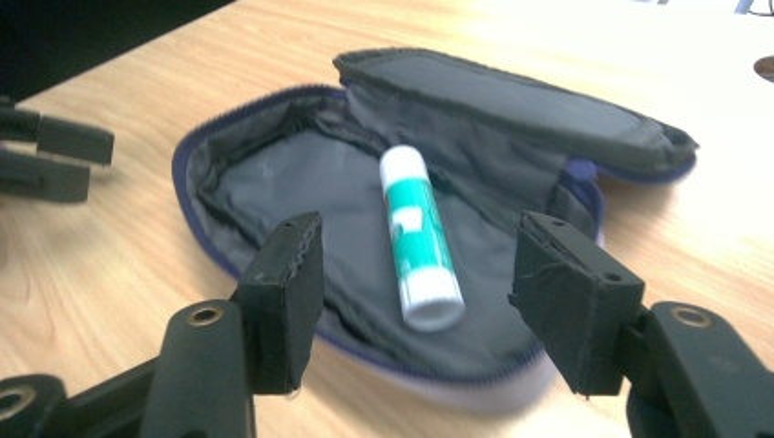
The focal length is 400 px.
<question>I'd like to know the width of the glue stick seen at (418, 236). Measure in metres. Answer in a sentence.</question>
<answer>From the image, the width of the glue stick seen at (418, 236) is estimated at 0.024 m.</answer>
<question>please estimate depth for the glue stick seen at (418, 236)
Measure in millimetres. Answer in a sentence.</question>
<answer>Relative to the camera, the glue stick seen at (418, 236) sits at a depth of 174 mm.</answer>
